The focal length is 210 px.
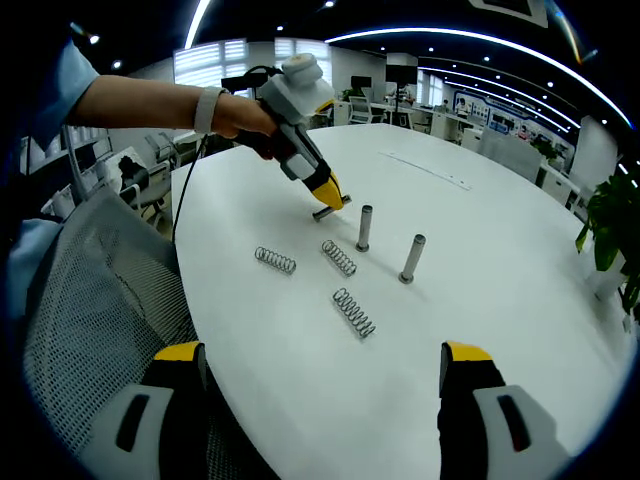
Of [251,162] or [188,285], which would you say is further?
[251,162]

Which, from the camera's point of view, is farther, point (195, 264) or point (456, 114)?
point (456, 114)

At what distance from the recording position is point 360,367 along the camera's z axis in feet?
0.51

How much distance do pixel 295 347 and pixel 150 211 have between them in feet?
8.49

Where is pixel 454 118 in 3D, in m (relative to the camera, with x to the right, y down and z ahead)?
(2.835, -2.814, 3.311)

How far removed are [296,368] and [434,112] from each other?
552.3 cm

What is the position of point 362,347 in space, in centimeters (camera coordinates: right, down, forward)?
(3.4, 8.8, 17.0)

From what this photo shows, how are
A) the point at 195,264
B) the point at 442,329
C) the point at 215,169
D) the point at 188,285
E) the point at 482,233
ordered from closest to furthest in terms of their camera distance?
the point at 442,329, the point at 188,285, the point at 195,264, the point at 482,233, the point at 215,169

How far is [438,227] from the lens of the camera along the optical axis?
301 millimetres

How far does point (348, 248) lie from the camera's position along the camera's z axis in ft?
0.88

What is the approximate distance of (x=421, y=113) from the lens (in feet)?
14.32

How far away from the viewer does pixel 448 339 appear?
166 mm

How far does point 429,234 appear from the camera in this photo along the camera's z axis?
0.29m

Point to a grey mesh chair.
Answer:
[90,329]

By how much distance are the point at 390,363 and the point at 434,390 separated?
1.95 inches

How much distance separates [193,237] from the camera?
0.29 m

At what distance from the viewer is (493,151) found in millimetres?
887

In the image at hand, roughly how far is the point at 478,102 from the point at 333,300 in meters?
7.11
